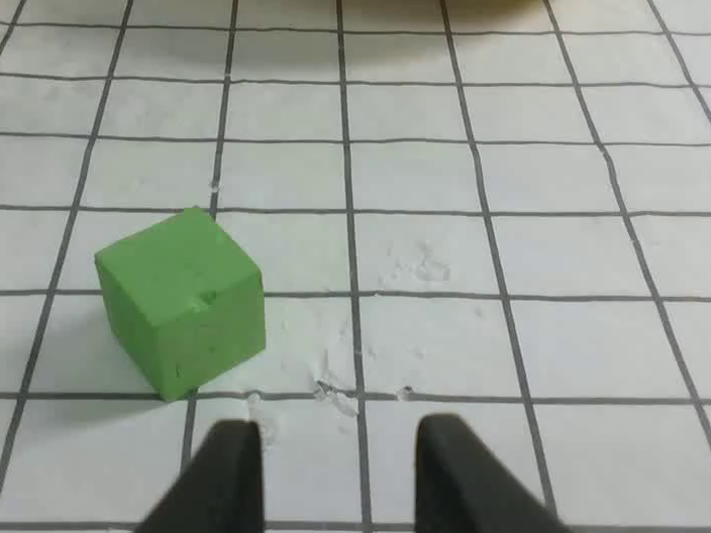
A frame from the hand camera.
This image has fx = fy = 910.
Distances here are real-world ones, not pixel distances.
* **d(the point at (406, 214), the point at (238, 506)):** 23 cm.
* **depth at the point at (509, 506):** 9 cm.
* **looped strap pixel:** Not in frame.
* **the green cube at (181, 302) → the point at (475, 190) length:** 13 cm.
